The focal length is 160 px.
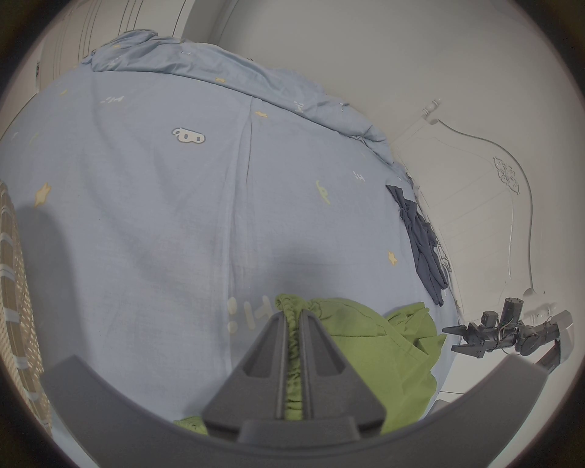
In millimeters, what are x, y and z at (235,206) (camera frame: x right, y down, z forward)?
(-69, -33, 180)

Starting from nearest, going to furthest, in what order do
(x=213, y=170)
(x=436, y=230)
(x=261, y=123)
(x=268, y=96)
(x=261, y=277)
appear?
(x=261, y=277) < (x=213, y=170) < (x=261, y=123) < (x=268, y=96) < (x=436, y=230)

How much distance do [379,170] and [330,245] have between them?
541mm

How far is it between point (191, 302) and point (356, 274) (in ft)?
0.74

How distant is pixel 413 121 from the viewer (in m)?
0.83

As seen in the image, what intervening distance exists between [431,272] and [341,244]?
434 millimetres

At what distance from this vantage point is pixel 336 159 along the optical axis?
1.263 ft

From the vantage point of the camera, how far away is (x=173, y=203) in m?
0.14

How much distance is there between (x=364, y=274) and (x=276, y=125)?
359 millimetres

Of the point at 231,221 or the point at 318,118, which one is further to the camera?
the point at 318,118

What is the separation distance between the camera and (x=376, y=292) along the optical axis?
24.6 centimetres

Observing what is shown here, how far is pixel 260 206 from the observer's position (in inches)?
7.84

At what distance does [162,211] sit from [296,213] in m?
0.17

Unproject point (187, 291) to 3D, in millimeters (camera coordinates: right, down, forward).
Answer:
(-94, 51, 119)

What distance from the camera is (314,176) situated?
294 millimetres

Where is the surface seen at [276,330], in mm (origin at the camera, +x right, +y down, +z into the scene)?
(-9, 51, 74)

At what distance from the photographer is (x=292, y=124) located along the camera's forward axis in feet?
1.17

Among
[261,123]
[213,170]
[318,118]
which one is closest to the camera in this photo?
[213,170]

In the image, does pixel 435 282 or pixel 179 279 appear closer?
pixel 179 279

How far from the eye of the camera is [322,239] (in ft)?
0.76

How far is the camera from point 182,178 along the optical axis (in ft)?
0.52

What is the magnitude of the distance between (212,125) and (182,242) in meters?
0.21

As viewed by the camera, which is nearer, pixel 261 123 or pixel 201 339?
pixel 201 339
